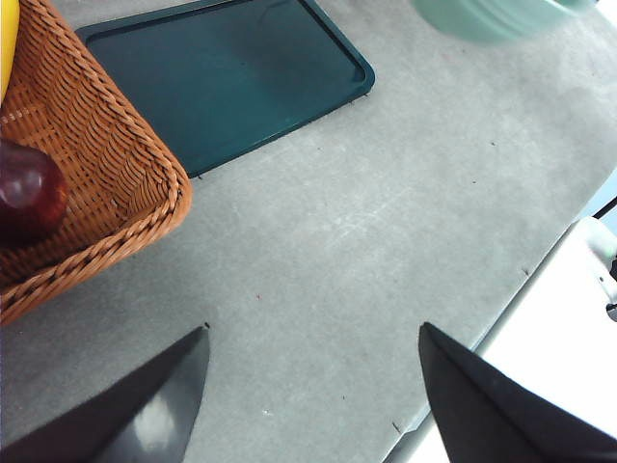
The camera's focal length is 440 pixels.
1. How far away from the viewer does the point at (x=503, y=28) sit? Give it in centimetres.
64.7
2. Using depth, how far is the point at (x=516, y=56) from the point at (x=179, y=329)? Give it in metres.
0.589
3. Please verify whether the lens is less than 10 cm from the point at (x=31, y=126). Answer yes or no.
no
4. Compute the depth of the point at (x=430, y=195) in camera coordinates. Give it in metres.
0.446
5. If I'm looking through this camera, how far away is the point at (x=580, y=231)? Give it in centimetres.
50.6
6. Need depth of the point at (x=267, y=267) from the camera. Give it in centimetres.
34.7
